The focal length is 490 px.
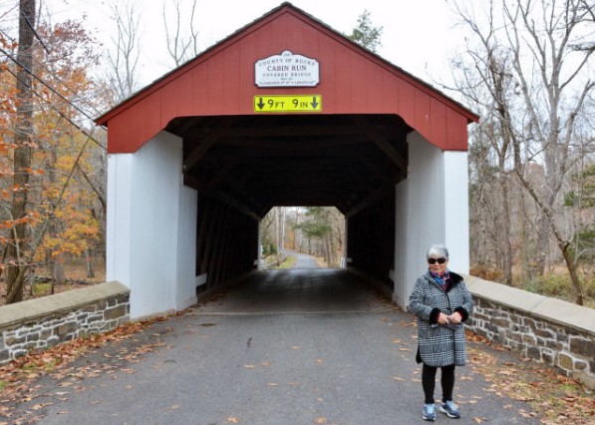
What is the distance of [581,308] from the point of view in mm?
4657

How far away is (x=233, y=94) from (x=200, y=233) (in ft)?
14.1

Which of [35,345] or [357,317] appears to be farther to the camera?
[357,317]

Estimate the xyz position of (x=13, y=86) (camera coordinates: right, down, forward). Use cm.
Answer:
(-525, -233, 904)

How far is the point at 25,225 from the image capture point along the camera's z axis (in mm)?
10459

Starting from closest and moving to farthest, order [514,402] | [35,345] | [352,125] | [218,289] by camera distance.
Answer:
1. [514,402]
2. [35,345]
3. [352,125]
4. [218,289]

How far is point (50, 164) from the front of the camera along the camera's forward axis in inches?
526

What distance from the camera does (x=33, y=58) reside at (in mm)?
8325

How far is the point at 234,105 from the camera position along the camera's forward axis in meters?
7.85

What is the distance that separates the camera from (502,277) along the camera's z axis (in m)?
13.4

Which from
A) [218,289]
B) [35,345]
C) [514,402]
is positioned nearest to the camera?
[514,402]

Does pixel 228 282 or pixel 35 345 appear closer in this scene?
pixel 35 345

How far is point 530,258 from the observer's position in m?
15.5

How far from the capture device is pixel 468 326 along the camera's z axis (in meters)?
6.92

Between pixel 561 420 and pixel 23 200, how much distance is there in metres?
8.85

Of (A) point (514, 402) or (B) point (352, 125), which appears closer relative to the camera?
(A) point (514, 402)

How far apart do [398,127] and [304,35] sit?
2987 millimetres

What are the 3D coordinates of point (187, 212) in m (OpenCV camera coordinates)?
(-2.22, 0.01, 9.87)

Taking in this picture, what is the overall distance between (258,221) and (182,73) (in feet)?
46.7

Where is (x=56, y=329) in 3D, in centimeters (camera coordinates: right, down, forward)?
(-290, 141, 587)

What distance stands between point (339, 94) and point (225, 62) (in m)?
1.91

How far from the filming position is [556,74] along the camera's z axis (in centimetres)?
1338

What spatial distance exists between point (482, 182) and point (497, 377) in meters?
12.1
